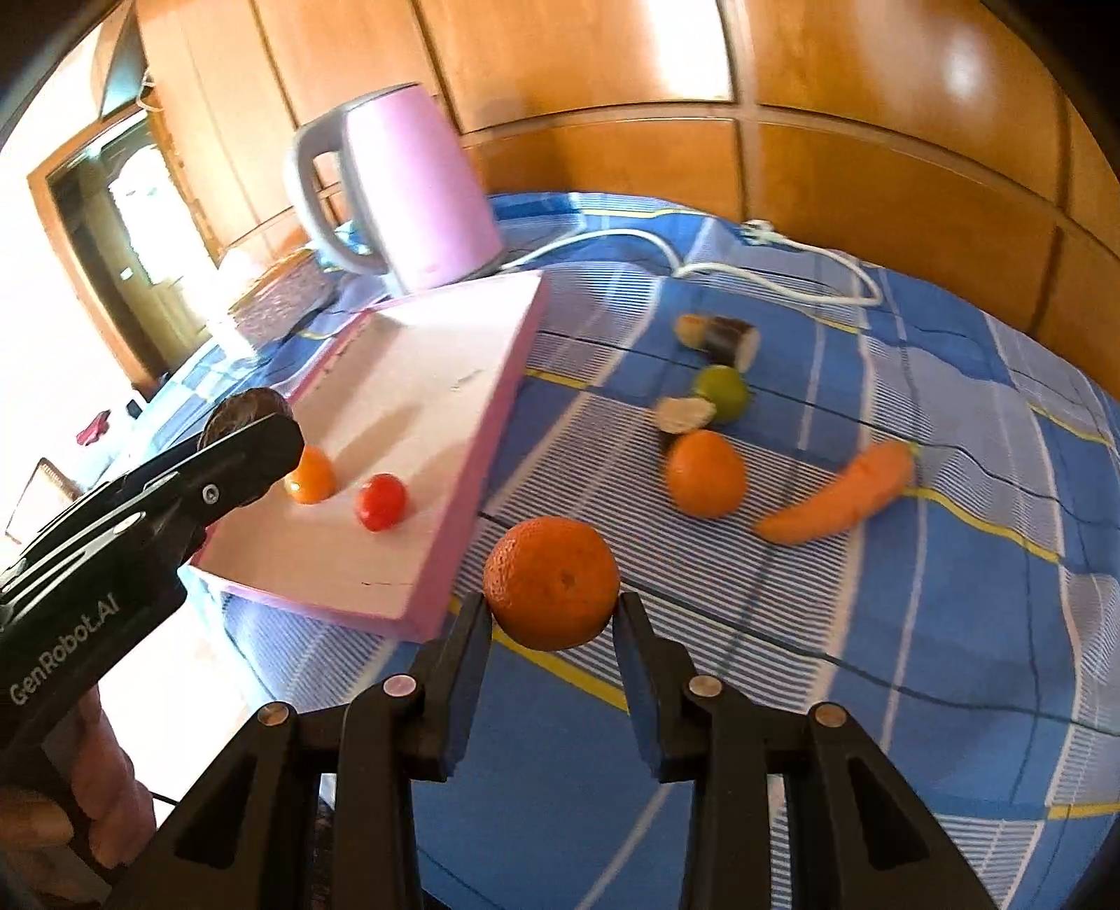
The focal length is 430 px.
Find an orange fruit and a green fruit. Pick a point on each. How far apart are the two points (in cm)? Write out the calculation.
Orange fruit: at (550, 576), depth ≈ 11.0 cm
Green fruit: at (717, 383), depth ≈ 21.3 cm
Gap in the image plane ≈ 11.9 cm
Depth gap = 21.3 - 11.0 = 10.3 cm
Total distance = √(gap in the image plane² + depth gap²) = √(11.9² + 10.3²) = 15.7 cm
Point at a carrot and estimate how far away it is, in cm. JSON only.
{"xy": [880, 472], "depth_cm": 16.2}
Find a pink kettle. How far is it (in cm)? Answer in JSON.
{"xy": [421, 210], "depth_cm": 33.5}
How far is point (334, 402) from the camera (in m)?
0.32
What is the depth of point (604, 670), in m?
0.16
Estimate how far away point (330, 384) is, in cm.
32.8
